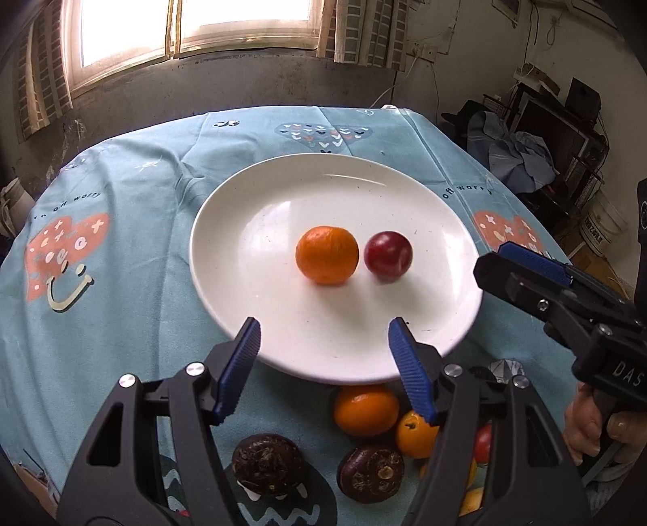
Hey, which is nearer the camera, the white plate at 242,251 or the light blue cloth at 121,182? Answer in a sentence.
Comparing the white plate at 242,251 with the light blue cloth at 121,182, the nearer to the camera is the white plate.

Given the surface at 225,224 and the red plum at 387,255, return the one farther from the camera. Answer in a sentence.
Of the surface at 225,224 and the red plum at 387,255, the more distant from the viewpoint is the surface at 225,224.

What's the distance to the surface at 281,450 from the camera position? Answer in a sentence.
The distance from the camera to the surface at 281,450 is 10.5 centimetres.

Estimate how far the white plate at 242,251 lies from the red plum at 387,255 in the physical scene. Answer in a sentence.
In the real scene, the red plum at 387,255 and the white plate at 242,251 are separated by 12.0 centimetres, point to point.

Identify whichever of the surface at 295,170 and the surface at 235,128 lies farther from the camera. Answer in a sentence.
Of the pair the surface at 295,170 and the surface at 235,128, the one farther out is the surface at 235,128.

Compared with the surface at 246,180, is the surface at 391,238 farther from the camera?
Nope.

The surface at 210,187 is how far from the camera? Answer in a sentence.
From the lens, the surface at 210,187 is about 24.7 centimetres away.

